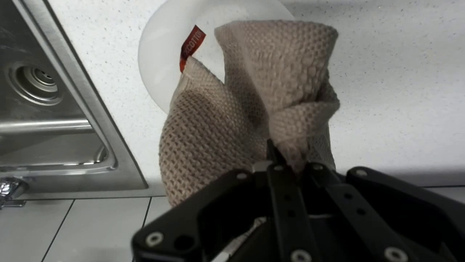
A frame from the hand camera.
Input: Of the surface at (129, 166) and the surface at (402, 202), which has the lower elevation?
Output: It's the surface at (129, 166).
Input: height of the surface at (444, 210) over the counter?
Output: It's 308 millimetres up.
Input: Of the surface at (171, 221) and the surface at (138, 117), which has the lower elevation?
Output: The surface at (138, 117) is lower.
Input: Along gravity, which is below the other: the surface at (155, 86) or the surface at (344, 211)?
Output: The surface at (155, 86) is lower.
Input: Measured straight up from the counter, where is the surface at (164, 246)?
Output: Its height is 323 millimetres.
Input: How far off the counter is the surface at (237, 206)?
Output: Its height is 298 millimetres.
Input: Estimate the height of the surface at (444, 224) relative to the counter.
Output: Its height is 312 millimetres.
